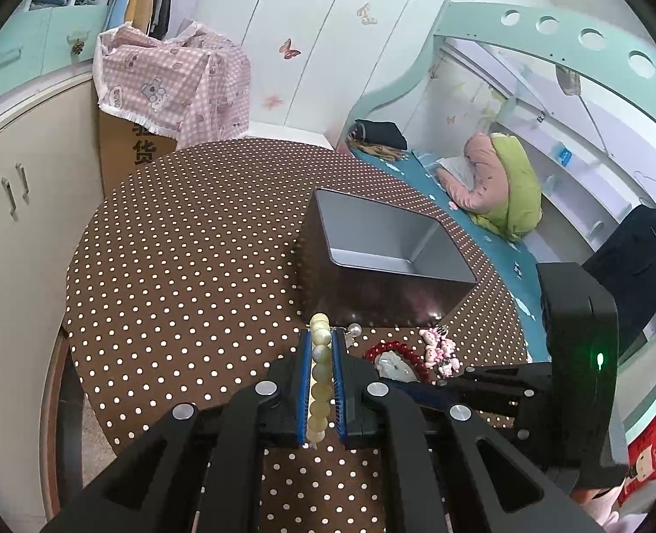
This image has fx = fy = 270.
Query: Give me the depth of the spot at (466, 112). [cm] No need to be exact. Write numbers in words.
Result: One hundred sixty centimetres
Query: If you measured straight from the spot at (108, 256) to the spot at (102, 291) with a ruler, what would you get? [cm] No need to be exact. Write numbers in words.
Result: Four centimetres
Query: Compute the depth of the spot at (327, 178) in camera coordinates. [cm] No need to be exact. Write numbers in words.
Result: Forty-one centimetres
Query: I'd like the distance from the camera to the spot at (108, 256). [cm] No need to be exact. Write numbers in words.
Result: Eighteen centimetres
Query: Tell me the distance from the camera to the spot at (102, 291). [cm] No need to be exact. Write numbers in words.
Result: Sixteen centimetres
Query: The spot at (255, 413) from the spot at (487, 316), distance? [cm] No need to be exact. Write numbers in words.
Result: Thirty-three centimetres
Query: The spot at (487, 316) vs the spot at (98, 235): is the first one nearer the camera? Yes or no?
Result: No
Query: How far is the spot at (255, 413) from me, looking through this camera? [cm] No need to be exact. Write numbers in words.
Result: Seven centimetres
